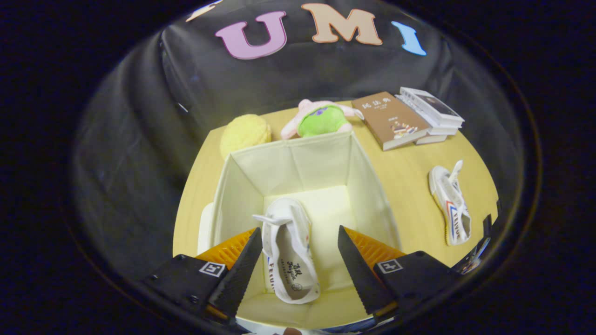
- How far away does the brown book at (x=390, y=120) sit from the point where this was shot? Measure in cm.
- 39.5 centimeters
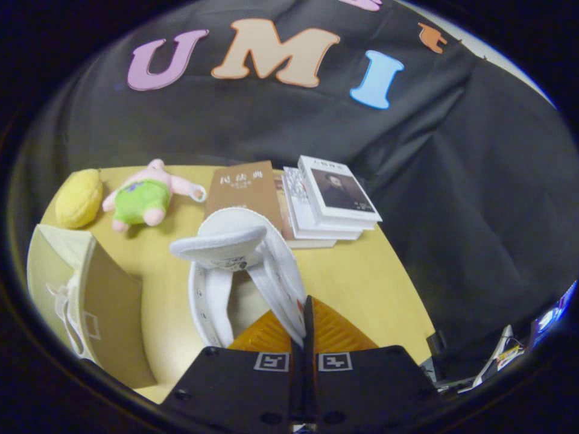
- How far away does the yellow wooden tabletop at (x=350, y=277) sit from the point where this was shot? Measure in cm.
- 43.2 centimeters
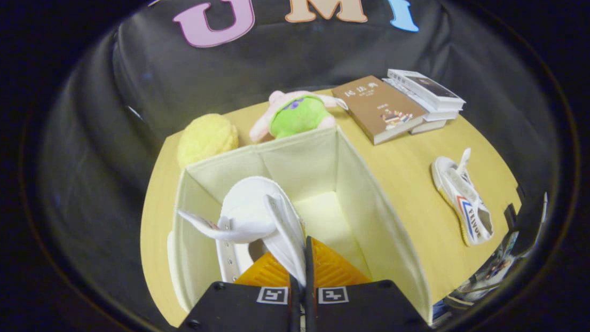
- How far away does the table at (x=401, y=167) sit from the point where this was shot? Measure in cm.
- 34.9 centimeters
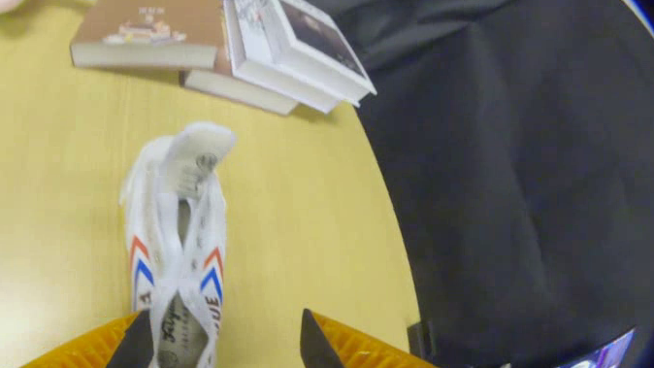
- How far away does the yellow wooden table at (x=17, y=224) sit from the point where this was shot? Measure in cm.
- 16.0 centimeters
